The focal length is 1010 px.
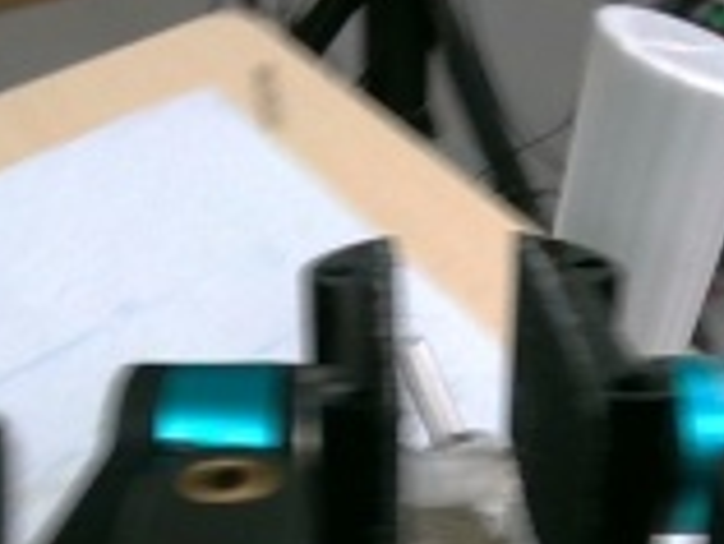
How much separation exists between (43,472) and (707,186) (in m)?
0.32

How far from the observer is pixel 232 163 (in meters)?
0.52

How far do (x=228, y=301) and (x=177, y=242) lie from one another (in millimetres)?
48

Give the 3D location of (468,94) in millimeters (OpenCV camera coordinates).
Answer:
(144, -238, 1394)

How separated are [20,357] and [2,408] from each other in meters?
0.03

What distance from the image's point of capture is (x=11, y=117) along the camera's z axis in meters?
0.58

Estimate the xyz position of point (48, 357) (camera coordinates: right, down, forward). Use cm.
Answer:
(-13.1, 3.6, 41.9)

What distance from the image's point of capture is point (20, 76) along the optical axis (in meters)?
1.75

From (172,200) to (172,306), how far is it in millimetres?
73

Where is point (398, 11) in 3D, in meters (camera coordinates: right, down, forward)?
(0.049, -0.341, 1.370)

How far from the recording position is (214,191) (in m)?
0.50

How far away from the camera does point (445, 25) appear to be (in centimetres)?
137.3

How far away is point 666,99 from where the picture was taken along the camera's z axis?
0.10m

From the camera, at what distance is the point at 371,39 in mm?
1430

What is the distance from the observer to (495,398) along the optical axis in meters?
0.40

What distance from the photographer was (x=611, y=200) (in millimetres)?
106
